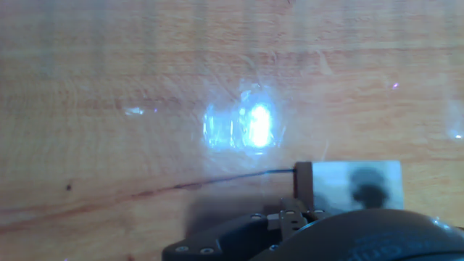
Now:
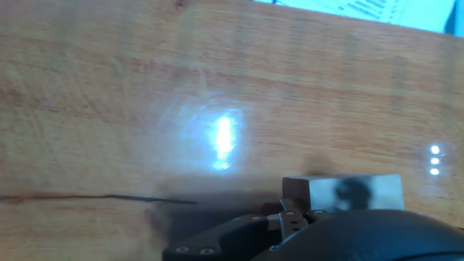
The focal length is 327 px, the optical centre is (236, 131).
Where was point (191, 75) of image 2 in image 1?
[313, 58]
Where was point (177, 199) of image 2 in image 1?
hidden
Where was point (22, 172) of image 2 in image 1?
[193, 163]
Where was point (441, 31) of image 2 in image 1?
out of view
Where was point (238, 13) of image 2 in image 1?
out of view
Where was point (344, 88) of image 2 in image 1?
[450, 43]
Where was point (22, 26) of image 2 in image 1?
[166, 43]
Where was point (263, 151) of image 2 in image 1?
[389, 113]
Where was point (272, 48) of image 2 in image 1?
[378, 20]
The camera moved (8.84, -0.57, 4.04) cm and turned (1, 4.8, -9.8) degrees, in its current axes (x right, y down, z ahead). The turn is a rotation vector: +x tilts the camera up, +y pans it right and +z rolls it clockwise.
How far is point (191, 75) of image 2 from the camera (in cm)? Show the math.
Same point in image 1: (313, 58)
Lens distortion: small
Corrected for the turn = (313, 58) rotated by (-1, -4.8, 9.8) degrees = (295, 77)
Disparity in x = 295 − 191 = 104 px
Pixels from centre = 295 − 236 = 59 px
Depth = (focal length × move right − pixels from centre × move ahead) / disparity = (327 × 8.84 − 59 × 4.04) / 104 = (2890.68 − 238.36) / 104 = 2652.32 / 104 = 25.5 cm
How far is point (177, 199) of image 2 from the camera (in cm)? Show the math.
Same point in image 1: hidden, so can't triangulate
Estimated depth ≈ 24.6 cm
